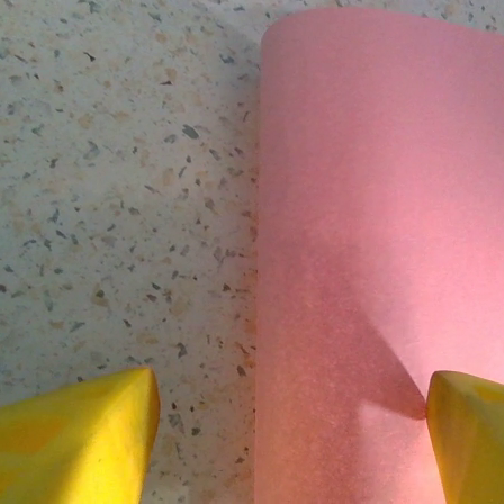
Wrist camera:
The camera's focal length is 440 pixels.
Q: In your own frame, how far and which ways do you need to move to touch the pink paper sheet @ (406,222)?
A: I'd say 3.1 cm right, 2.2 cm up and 4.0 cm forward.
